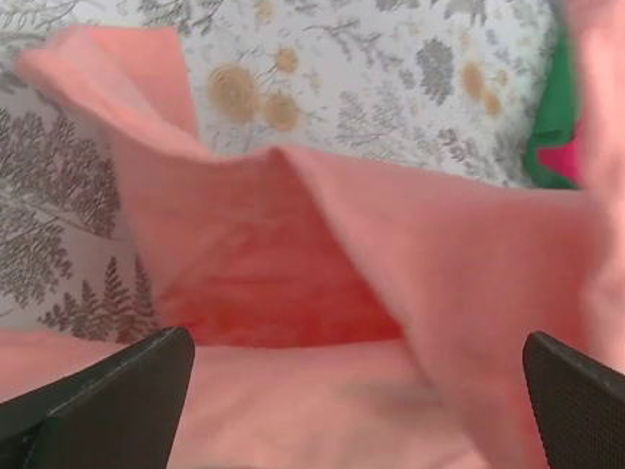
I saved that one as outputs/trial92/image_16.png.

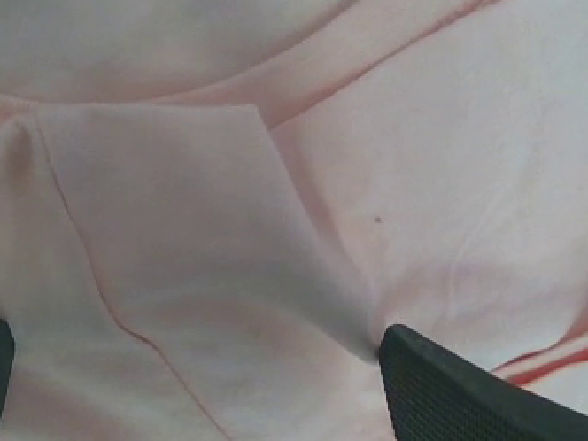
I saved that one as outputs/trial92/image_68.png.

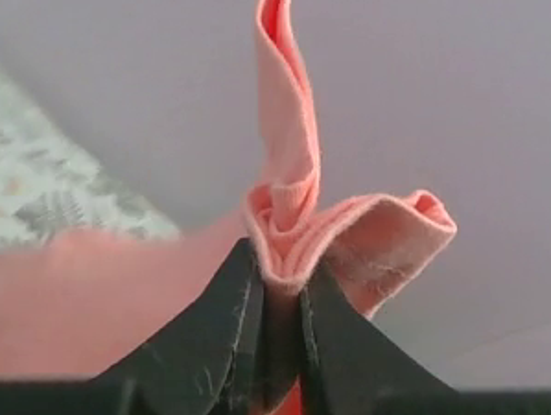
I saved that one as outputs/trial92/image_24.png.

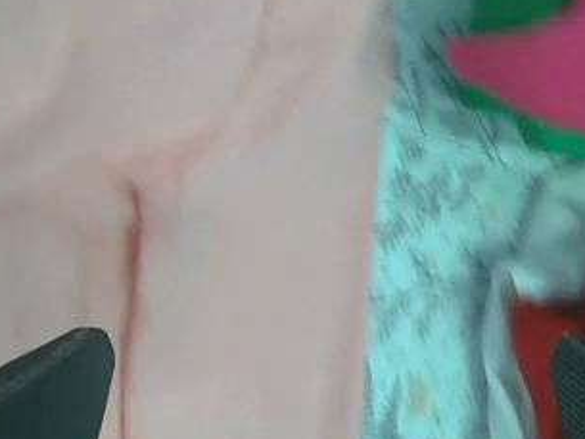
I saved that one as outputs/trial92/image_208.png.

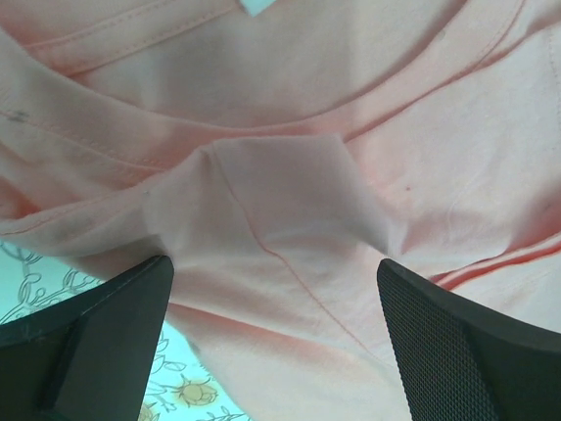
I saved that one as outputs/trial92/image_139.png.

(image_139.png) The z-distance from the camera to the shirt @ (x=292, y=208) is 5.6 inches.
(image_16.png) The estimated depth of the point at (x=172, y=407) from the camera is 5.4 inches.
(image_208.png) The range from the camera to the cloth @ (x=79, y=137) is 10.1 inches.
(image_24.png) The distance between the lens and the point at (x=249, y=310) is 4.3 inches.
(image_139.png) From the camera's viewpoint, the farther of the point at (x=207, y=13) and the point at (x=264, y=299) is the point at (x=264, y=299).
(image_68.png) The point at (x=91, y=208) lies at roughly 5.2 inches from the camera.
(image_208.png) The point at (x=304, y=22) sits 11.5 inches from the camera.
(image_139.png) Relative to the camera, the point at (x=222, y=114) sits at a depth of 5.3 inches.
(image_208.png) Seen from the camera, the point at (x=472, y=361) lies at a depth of 14.9 inches.
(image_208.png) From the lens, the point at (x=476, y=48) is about 10.4 inches away.
